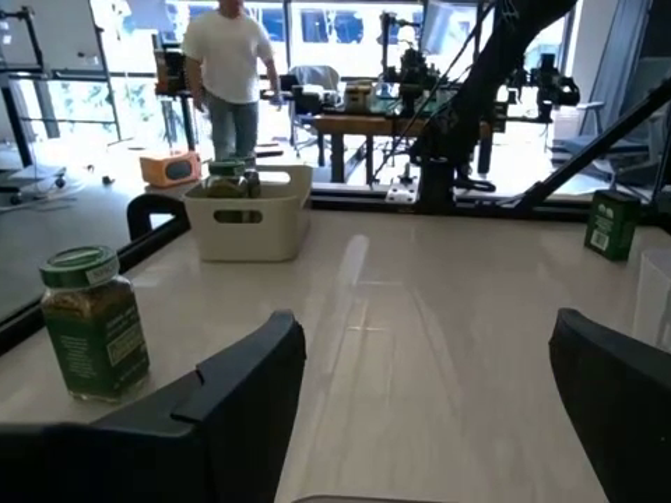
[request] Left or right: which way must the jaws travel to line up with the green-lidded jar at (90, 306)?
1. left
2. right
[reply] 1.
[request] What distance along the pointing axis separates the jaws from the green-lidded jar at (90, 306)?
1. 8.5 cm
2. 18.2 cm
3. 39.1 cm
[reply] 2.
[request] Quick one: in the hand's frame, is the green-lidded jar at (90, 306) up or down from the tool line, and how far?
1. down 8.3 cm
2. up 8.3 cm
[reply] 1.
